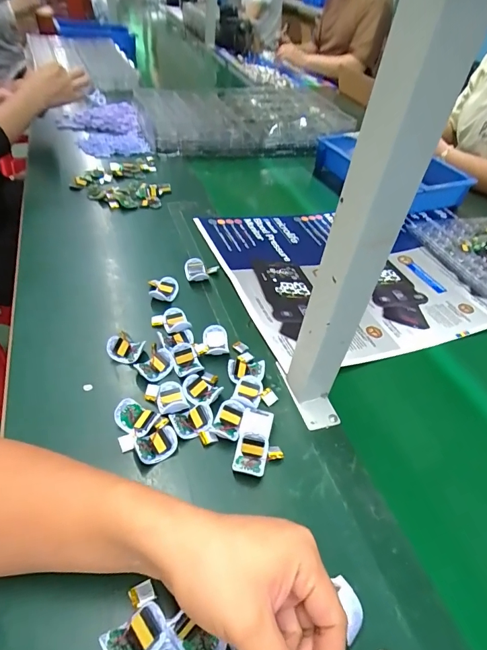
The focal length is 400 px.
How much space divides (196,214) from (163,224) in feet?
0.303

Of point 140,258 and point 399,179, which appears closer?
point 399,179

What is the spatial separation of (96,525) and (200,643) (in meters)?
0.119

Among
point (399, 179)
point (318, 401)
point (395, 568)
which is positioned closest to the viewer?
point (399, 179)

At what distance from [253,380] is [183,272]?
218mm

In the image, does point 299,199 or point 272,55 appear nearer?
point 299,199

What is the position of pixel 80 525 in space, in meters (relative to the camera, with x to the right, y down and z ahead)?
(-0.107, 0.132, 0.262)

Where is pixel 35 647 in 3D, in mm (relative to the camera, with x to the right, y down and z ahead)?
(-150, 233, 288)

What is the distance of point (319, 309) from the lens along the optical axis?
14.11 inches

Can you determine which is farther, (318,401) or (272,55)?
(272,55)

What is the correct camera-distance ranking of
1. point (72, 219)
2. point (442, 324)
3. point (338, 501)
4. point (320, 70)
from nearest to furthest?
point (338, 501) → point (442, 324) → point (72, 219) → point (320, 70)

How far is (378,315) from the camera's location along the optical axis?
1.926 ft

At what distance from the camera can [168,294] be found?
55.1 cm

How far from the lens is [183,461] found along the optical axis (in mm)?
391

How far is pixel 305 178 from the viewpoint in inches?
40.21

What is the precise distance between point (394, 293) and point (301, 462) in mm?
356

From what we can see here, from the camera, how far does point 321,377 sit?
0.418 metres

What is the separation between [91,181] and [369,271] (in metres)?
0.659

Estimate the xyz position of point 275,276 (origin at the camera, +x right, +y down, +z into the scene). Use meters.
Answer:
(0.050, -0.076, 0.622)

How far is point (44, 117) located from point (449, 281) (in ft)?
3.001

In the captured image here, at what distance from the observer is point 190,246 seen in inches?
24.94

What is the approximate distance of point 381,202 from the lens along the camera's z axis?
0.271m

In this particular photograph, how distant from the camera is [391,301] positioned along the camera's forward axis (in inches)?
24.48
